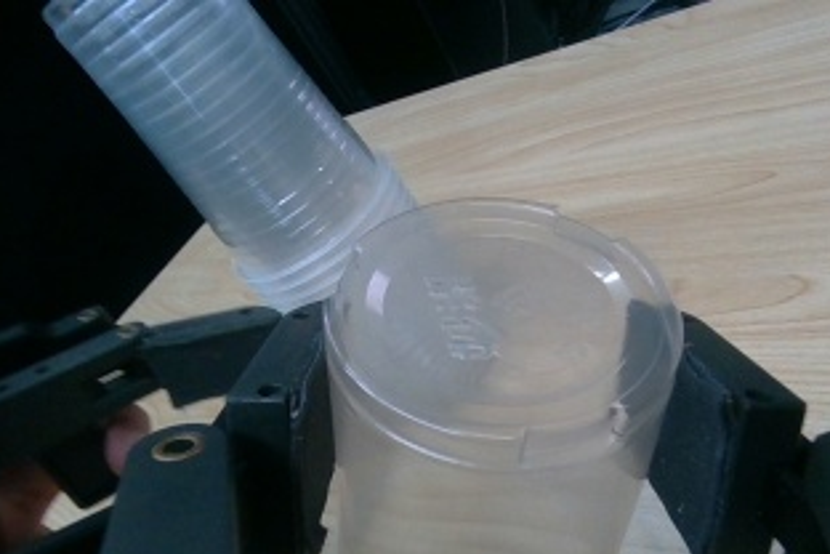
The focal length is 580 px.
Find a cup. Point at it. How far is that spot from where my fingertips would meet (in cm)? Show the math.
Where the fingertips would meet: at (472, 363), depth ≈ 11.2 cm
Cup: at (504, 326), depth ≈ 8.7 cm
Forward = object depth - fingertip depth = 8.7 - 11.2 = -2.5 cm
Right of the fingertips ≈ 0.3 cm
Down from the fingertips ≈ -0.7 cm
Distance = √(forward² + right² + down²) = √((-2.5)² + 0.3² + (-0.7)²) = 2.6 cm
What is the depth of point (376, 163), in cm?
20.2
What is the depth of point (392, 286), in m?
0.092
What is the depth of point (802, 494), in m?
0.069
